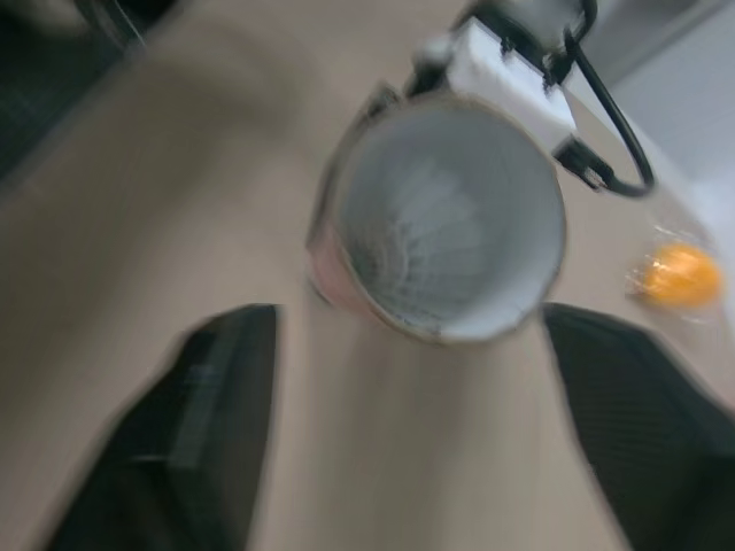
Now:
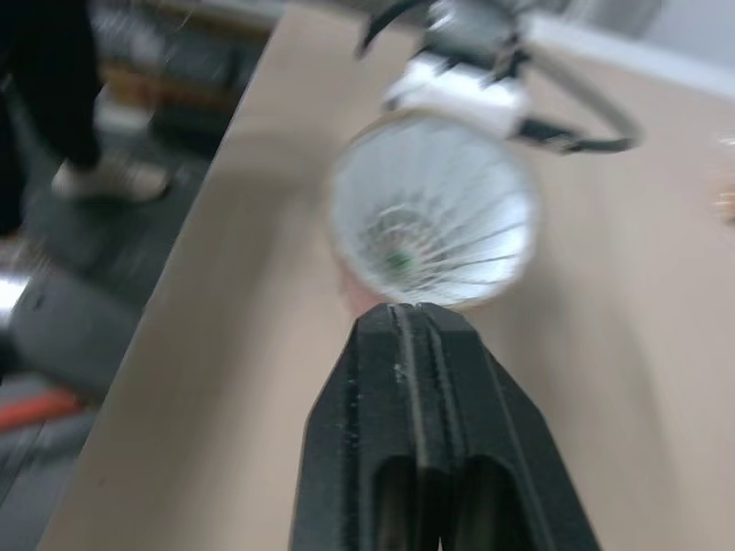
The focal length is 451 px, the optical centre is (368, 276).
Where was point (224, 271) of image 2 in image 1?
[145, 175]
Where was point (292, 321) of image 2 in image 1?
[209, 263]
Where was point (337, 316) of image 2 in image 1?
[262, 272]
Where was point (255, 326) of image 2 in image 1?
[164, 255]
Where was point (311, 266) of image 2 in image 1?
[250, 206]
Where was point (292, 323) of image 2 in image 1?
[209, 264]
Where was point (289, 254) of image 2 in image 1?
[229, 182]
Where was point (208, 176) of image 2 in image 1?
[158, 50]
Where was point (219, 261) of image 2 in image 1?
[142, 160]
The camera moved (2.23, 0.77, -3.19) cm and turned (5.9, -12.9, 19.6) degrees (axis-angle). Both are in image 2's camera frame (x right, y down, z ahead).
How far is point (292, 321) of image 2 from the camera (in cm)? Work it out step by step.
Same point in image 1: (209, 263)
Lens distortion: small
With the camera's turn undone = (209, 263) rotated by (-5.9, 12.9, -19.6) degrees = (326, 343)
Parallax in x = 326 - 292 = 34 px
Pixels from centre = 326 - 368 = -42 px
Depth = (focal length * move right - pixels from centre * move ahead) / parallax = (451 * 2.23 - (-42) * (-3.19)) / 34 = (1005.73 - 133.98) / 34 = 871.75 / 34 = 25.6 cm
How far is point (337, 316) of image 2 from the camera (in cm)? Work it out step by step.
Same point in image 1: (262, 272)
Lens distortion: small
With the camera's turn undone = (262, 272) rotated by (-5.9, 12.9, -19.6) degrees = (376, 336)
Parallax in x = 376 - 337 = 39 px
Pixels from centre = 376 - 368 = 8 px
Depth = (focal length * move right - pixels from centre * move ahead) / parallax = (451 * 2.23 - 8 * (-3.19)) / 39 = (1005.73 - (-25.52)) / 39 = 1031.25 / 39 = 26.4 cm
